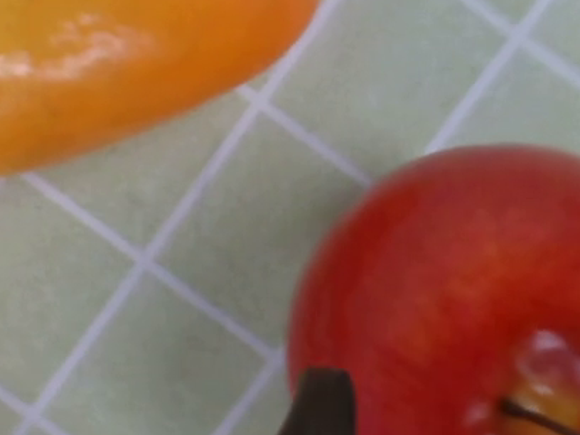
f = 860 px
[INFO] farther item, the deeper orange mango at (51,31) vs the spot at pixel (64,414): the spot at pixel (64,414)
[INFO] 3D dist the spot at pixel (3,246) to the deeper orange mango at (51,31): 6.7 cm
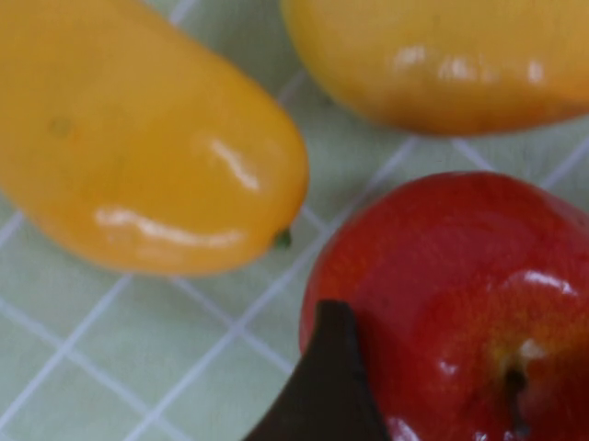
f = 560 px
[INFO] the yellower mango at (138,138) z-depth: 12.6 cm
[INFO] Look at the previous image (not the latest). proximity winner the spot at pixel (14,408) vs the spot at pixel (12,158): the spot at pixel (12,158)
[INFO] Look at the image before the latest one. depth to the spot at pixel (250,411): 20.6 cm
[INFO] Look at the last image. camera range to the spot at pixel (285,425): 6.7 cm
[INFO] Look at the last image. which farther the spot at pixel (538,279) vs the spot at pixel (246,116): the spot at pixel (246,116)
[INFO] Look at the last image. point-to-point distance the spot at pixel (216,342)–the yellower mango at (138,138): 9.1 cm
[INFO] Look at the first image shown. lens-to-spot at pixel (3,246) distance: 20.8 cm
